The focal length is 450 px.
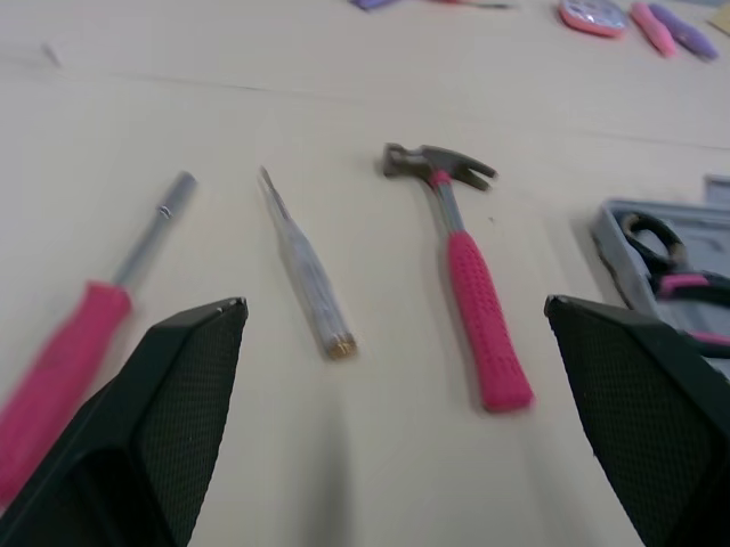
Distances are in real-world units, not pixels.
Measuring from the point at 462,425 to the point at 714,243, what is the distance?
0.213m

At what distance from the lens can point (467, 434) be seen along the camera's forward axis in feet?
0.582

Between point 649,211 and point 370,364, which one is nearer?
point 370,364

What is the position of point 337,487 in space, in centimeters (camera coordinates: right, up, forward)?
(-0.9, -7.6, 15.8)

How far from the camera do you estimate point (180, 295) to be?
0.193 metres

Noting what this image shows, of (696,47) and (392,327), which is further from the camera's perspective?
(696,47)

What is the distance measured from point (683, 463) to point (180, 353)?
75 millimetres

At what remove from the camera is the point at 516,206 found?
26.9 cm

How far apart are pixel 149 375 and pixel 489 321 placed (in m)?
0.165

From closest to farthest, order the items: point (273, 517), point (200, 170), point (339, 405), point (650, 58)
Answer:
point (273, 517)
point (339, 405)
point (200, 170)
point (650, 58)

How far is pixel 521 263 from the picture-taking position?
9.47 inches

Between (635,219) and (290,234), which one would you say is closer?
(290,234)

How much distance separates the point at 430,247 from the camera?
9.28 inches

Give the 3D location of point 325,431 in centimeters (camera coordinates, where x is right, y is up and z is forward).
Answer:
(-1.4, -6.0, 16.9)

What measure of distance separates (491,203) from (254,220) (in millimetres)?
140

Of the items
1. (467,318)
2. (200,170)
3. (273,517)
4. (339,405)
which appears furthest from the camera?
(200,170)

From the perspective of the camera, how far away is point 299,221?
23.1 centimetres

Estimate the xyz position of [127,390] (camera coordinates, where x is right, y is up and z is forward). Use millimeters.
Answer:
(-33, -16, 61)

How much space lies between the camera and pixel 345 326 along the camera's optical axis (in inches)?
7.77

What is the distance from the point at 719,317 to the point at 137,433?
0.280 m

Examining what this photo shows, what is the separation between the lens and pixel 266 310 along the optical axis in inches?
7.72

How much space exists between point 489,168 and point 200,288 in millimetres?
186

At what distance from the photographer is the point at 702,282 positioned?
0.233 m
